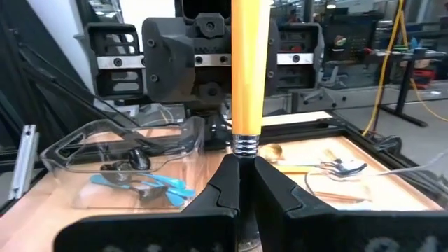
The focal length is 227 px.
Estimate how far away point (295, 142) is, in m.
0.576
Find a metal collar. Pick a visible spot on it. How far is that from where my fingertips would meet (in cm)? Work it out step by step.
Where the fingertips would meet: at (250, 163), depth ≈ 10.9 cm
Metal collar: at (246, 145), depth ≈ 10.2 cm
Forward = object depth - fingertip depth = 10.2 - 10.9 = -0.7 cm
Right of the fingertips ≈ -0.3 cm
Down from the fingertips ≈ -0.9 cm
Straight-line distance = √(forward² + right² + down²) = √((-0.7)² + (-0.3)² + (-0.9)²) = 1.2 cm
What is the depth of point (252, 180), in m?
0.090
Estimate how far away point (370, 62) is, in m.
2.115
